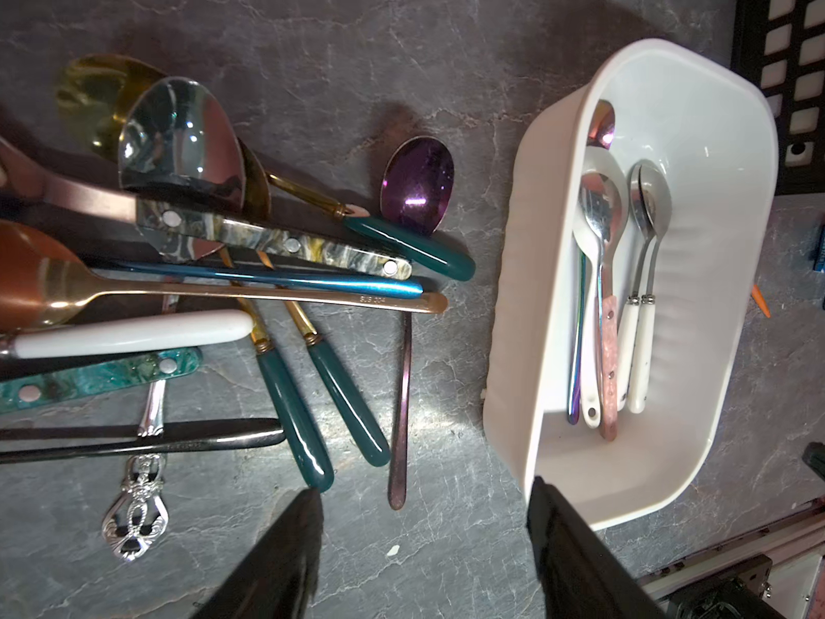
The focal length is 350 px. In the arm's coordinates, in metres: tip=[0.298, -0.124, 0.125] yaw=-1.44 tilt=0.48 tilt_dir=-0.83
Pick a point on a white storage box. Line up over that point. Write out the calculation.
White storage box: pixel (694, 119)
Going straight down, the gripper lands at: (349, 364)
Error right in the image ≈ 0.218 m
Error up in the image ≈ 0.134 m
Image right, in the arm's axes = (cos(yaw), sin(yaw)) = (cos(-1.44), sin(-1.44)) = (0.130, -0.991)
Image up, in the arm's axes = (-sin(yaw), cos(yaw)) = (0.991, 0.130)
Move = error right * image right + error up * image up = 0.218 * (0.130, -0.991) + 0.134 * (0.991, 0.130) = (0.161, -0.199) m
Target = tip + move = (0.298, -0.124) + (0.161, -0.199) = (0.459, -0.323) m
Distance to move = sqrt(0.161^2 + (-0.199)^2) = 0.256 m
Lined up before the move (within 0.02 m)? 0.256 >= 0.02, so no
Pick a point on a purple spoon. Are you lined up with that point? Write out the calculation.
Purple spoon: pixel (419, 175)
Going straight down, the gripper lands at: (349, 364)
Error right in the image ≈ 0.034 m
Error up in the image ≈ 0.094 m
Image right, in the arm's axes = (cos(yaw), sin(yaw)) = (cos(-1.44), sin(-1.44)) = (0.130, -0.991)
Image up, in the arm's axes = (-sin(yaw), cos(yaw)) = (0.991, 0.130)
Move = error right * image right + error up * image up = 0.034 * (0.130, -0.991) + 0.094 * (0.991, 0.130) = (0.098, -0.021) m
Target = tip + move = (0.298, -0.124) + (0.098, -0.021) = (0.396, -0.145) m
Distance to move = sqrt(0.098^2 + (-0.021)^2) = 0.100 m
Lined up (within 0.02 m)? 0.100 >= 0.02, so no
